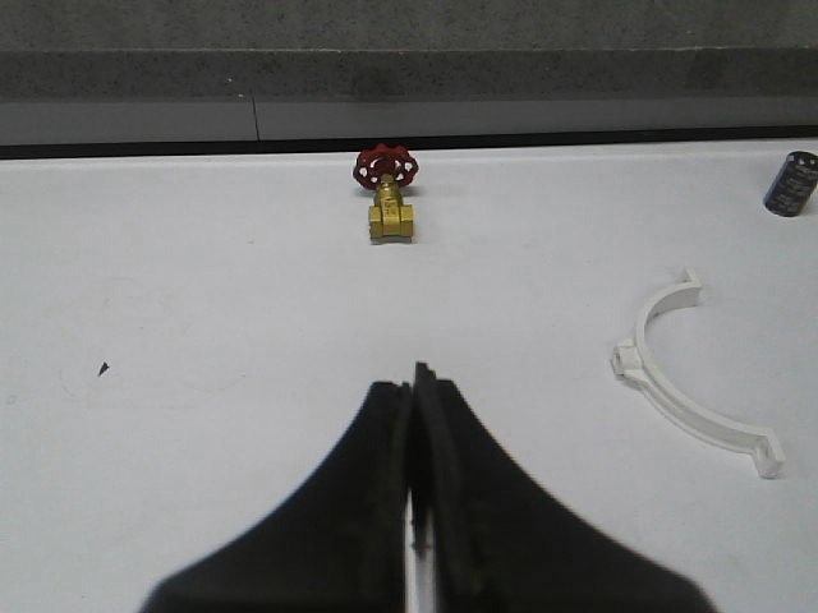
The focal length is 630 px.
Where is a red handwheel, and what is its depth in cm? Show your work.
Location: (381, 160)
Opposite edges: (355, 169), (416, 161)
Apparent size = √((416 − 355)² + (169 − 161)²) = 62 px
Real size ≈ 5.0 cm
Depth = focal length × real size / apparent size = 630 × 5.0 / 62 = 50.8 cm
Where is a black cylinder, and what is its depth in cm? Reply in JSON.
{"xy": [794, 185], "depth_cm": 49.9}
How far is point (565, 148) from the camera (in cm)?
57.9
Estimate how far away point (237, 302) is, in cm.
43.4
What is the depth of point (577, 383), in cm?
39.7
